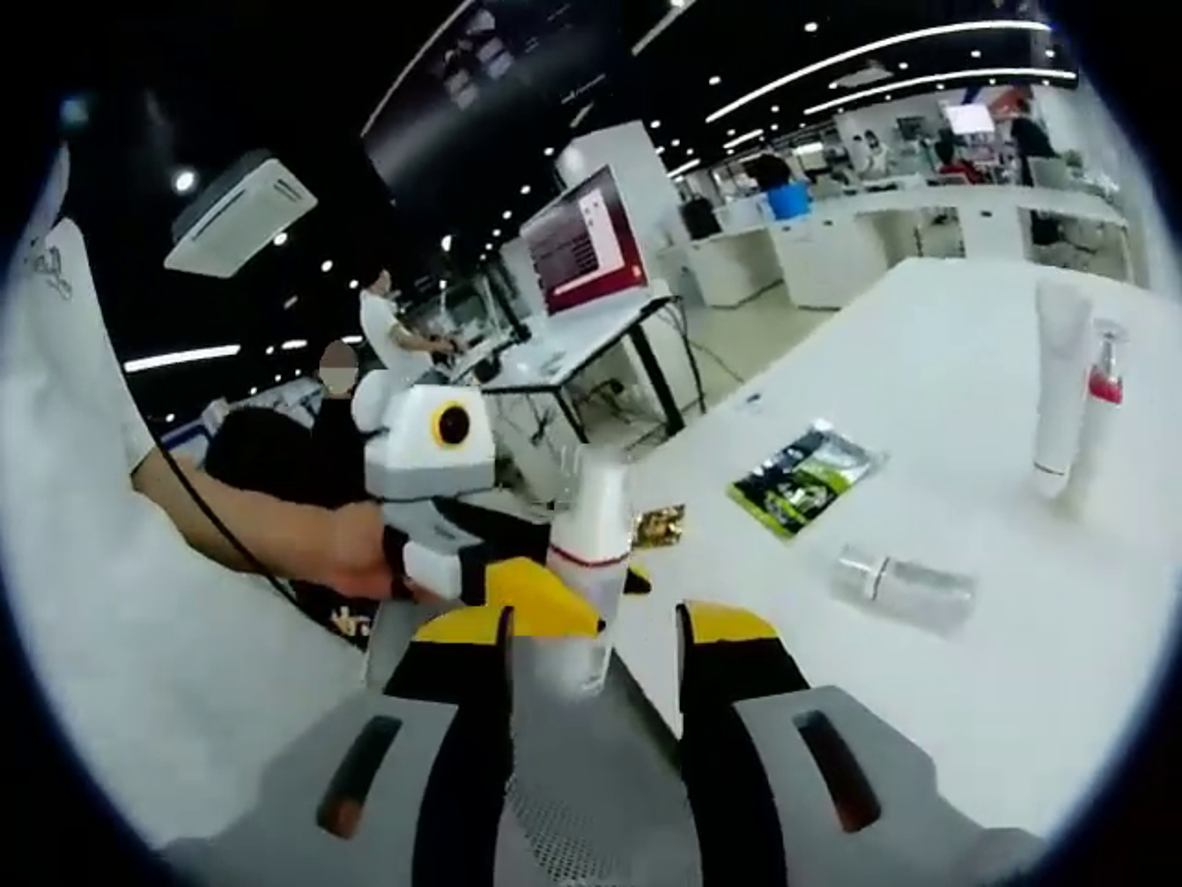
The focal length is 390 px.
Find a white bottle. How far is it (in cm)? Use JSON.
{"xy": [588, 553], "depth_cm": 14.4}
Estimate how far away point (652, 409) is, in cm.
223.3
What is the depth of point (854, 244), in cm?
199.2
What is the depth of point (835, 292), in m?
2.353
